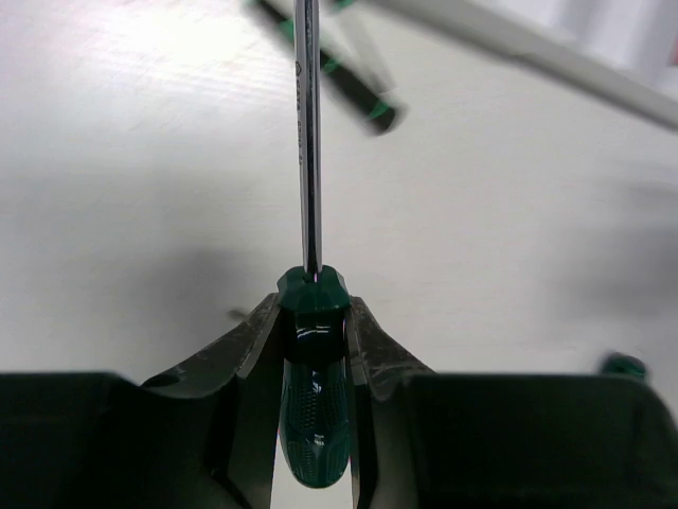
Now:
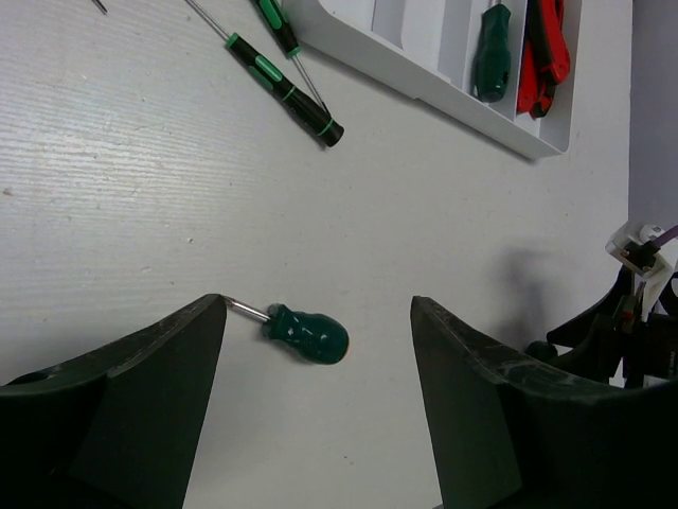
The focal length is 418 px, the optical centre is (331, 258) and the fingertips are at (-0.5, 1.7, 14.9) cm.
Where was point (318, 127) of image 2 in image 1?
[367, 108]
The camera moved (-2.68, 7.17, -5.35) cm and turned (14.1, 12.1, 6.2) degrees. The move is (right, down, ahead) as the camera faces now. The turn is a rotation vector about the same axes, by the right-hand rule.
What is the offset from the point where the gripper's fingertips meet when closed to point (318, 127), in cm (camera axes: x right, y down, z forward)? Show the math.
In image 1: (367, 108)
Lens distortion: small
Corrected for the turn = (367, 108) rotated by (-14.1, -12.1, -6.2) degrees = (268, 218)
Parallax in y = 218 - 127 = 91 px
Pixels from centre = 218 - 258 = -40 px
Depth = (focal length * move down - pixels from centre * move ahead) / parallax = (418 * 7.17 - (-40) * (-5.35)) / 91 = (2997.06 - 214) / 91 = 2783.06 / 91 = 30.6 cm
Right of the camera = (x - centre x) * depth / focal length = (318 - 331) * 30.6 / 418 = -1.0 cm
Down from the camera = (y - centre y) * depth / focal length = (127 - 258) * 30.6 / 418 = -9.6 cm
Offset = (right, down, depth) - fingertips = (-1.0, -9.6, 30.6) - (-0.5, 1.7, 14.9) = (-0.5, -11.3, 15.7) cm
Would closing now pinch that exact spot? no
